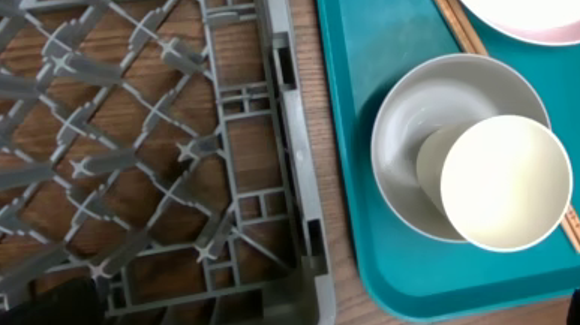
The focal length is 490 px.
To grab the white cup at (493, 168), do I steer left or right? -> The white cup at (493, 168)? right.
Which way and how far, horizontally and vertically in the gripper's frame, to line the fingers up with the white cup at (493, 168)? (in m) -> You'd move 0.087 metres to the right and 0.064 metres down.
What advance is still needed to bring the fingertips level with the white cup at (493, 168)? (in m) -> About 0.162 metres.
